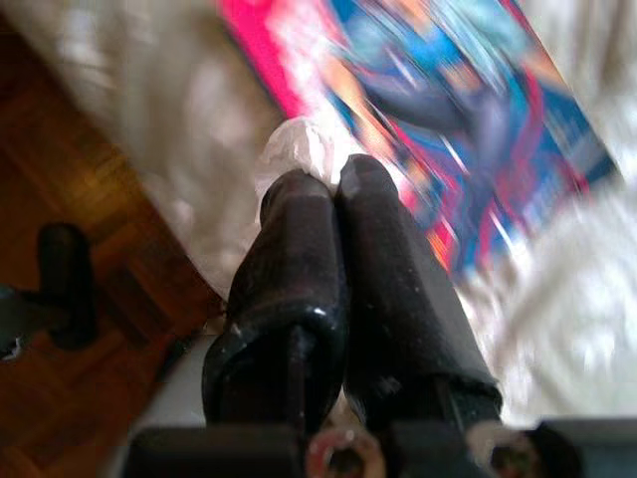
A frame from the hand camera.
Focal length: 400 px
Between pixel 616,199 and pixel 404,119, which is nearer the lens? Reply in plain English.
Pretty sure it's pixel 404,119.
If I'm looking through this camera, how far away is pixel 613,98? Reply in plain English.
237mm, roughly.
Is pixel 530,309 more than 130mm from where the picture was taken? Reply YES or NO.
YES
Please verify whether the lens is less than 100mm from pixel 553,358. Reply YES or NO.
NO
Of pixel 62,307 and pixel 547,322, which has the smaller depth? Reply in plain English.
It's pixel 547,322.
